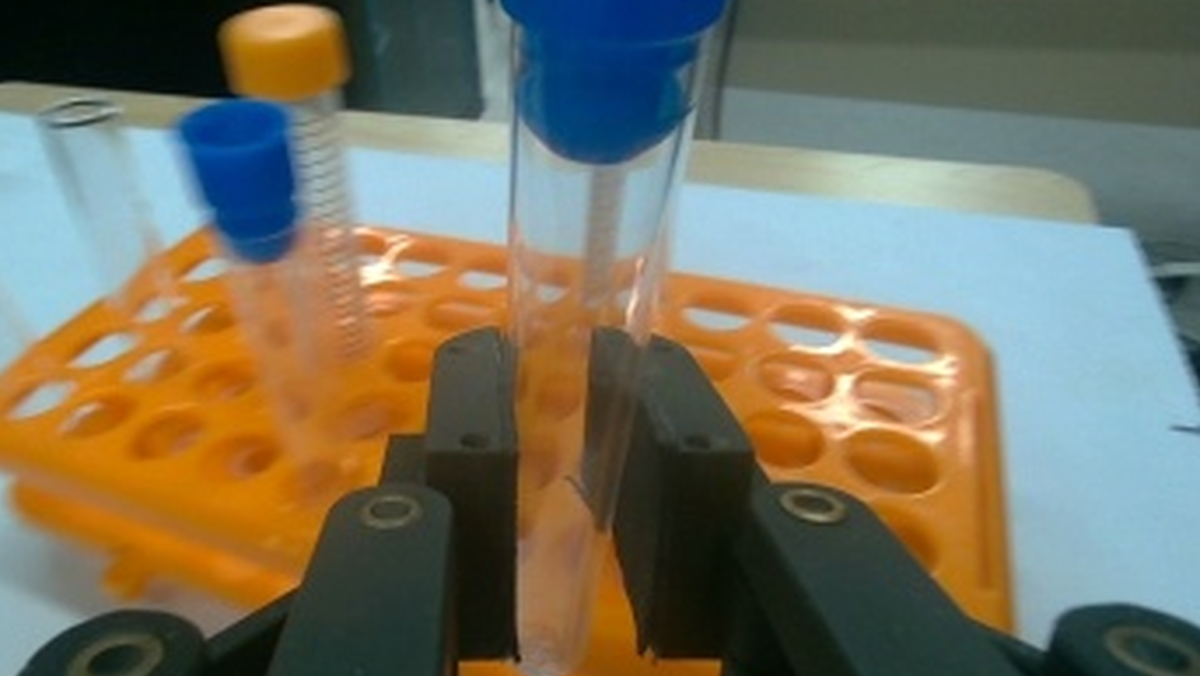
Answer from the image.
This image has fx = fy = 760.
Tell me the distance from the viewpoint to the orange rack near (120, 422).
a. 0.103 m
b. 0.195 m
b
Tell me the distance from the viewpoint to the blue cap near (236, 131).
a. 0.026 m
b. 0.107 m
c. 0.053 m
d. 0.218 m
b
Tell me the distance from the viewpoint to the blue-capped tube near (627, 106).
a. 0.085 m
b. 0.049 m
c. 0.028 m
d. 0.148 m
b
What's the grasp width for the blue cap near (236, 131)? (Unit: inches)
0.5 in
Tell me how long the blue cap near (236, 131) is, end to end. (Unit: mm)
22 mm
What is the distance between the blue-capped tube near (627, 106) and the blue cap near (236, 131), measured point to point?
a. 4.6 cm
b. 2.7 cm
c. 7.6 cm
c
